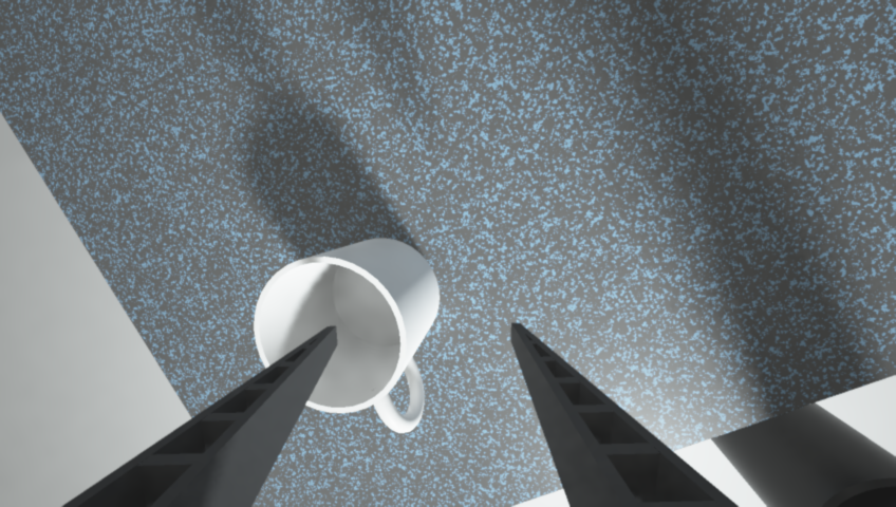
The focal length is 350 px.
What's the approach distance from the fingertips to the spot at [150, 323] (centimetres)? ~14.4 cm.
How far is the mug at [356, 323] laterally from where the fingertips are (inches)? 2.3 in left.
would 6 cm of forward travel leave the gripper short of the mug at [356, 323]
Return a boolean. True
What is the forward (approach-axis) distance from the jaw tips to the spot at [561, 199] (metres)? ~0.085 m.
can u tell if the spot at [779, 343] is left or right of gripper Right.
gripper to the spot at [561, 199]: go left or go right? Right.
